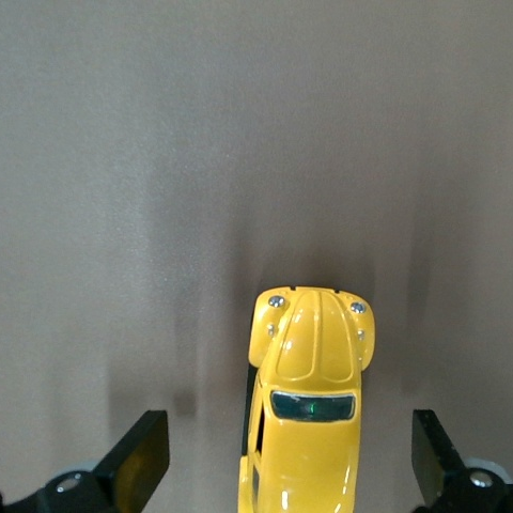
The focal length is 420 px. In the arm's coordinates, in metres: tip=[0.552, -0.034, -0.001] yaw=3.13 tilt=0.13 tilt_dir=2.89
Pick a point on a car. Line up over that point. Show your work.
Car: pixel (305, 406)
Spot straight below the gripper: (291, 417)
Offset right in the picture: about 0.004 m
Offset up in the picture: about 0.014 m
Picture right, in the arm's axes = (cos(yaw), sin(yaw)) = (cos(3.13), sin(3.13)) = (-1.000, 0.012)
Picture up, in the arm's axes = (-sin(yaw), cos(yaw)) = (-0.012, -1.000)
Move = offset right * picture right + offset up * picture up = 0.004 * (-1.000, 0.012) + 0.014 * (-0.012, -1.000) = (-0.004, -0.014) m
New position = tip + move = (0.552, -0.034) + (-0.004, -0.014) = (0.548, -0.048) m
Distance to move = sqrt((-0.004)^2 + (-0.014)^2) = 0.015 m
Lined up before the move (within 0.02 m)? 0.015 < 0.02, so yes
